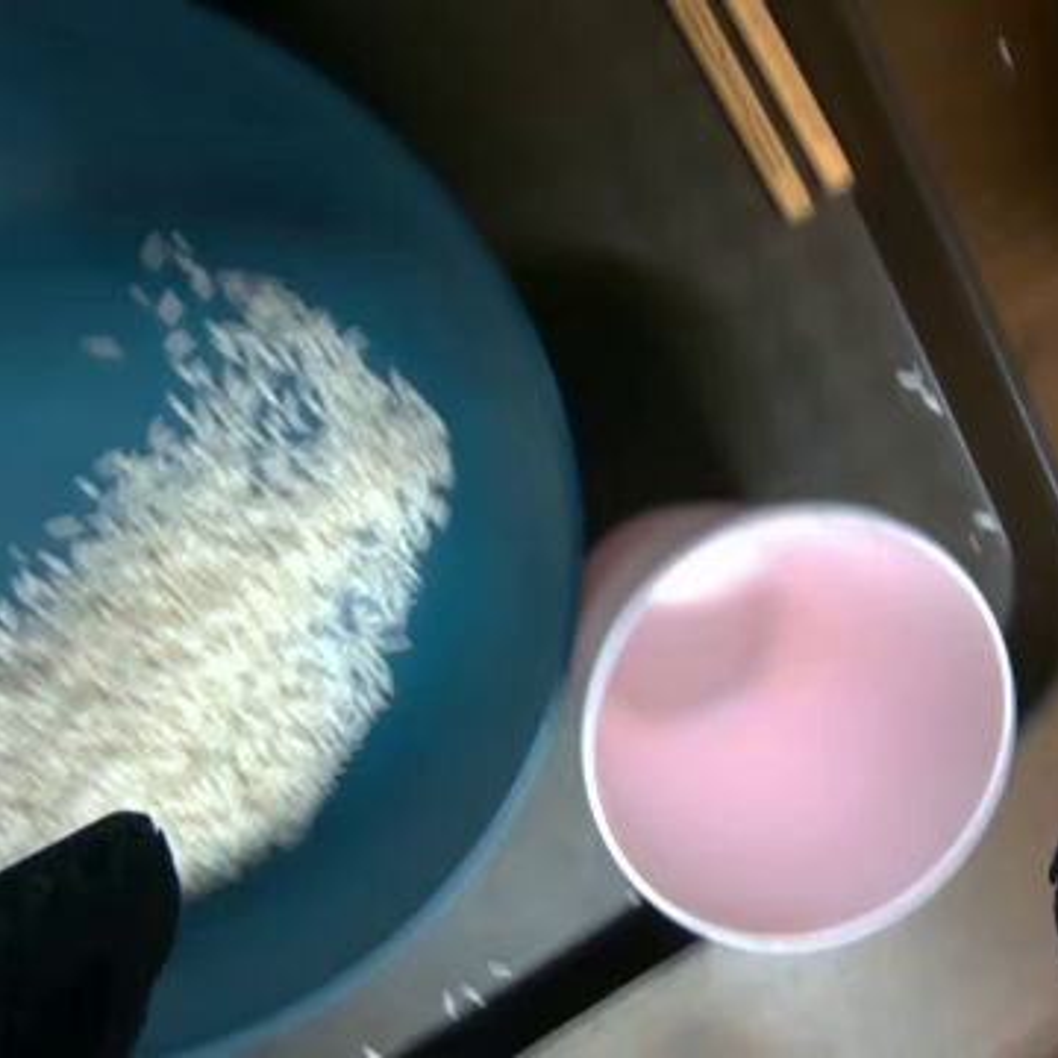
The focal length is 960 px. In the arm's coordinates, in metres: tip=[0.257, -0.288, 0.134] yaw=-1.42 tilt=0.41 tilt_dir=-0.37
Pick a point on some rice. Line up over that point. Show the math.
Rice: pixel (166, 689)
Where the gripper would land: (499, 640)
Error right in the picture: about -0.072 m
Error up in the picture: about -0.015 m
Picture right, in the arm's axes = (cos(yaw), sin(yaw)) = (cos(-1.42), sin(-1.42)) = (0.150, -0.989)
Picture up, in the arm's axes = (-sin(yaw), cos(yaw)) = (0.989, 0.150)
Move = error right * picture right + error up * picture up = -0.072 * (0.150, -0.989) + (-0.015) * (0.989, 0.150) = (-0.026, 0.069) m
New position = tip + move = (0.257, -0.288) + (-0.026, 0.069) = (0.231, -0.219) m
Length of the move = sqrt((-0.026)^2 + 0.069^2) = 0.074 m
Lined up before moving (within 0.02 m)? 0.074 >= 0.02, so no
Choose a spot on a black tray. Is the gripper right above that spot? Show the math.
Black tray: pixel (739, 327)
Where the gripper would land: (499, 640)
Error right in the picture: about 0.060 m
Error up in the picture: about 0.069 m
Picture right, in the arm's axes = (cos(yaw), sin(yaw)) = (cos(-1.42), sin(-1.42)) = (0.150, -0.989)
Picture up, in the arm's axes = (-sin(yaw), cos(yaw)) = (0.989, 0.150)
Move = error right * picture right + error up * picture up = 0.060 * (0.150, -0.989) + 0.069 * (0.989, 0.150) = (0.077, -0.049) m
New position = tip + move = (0.257, -0.288) + (0.077, -0.049) = (0.334, -0.337) m
Length of the move = sqrt(0.077^2 + (-0.049)^2) = 0.091 m
Lined up (within 0.02 m)? 0.091 >= 0.02, so no
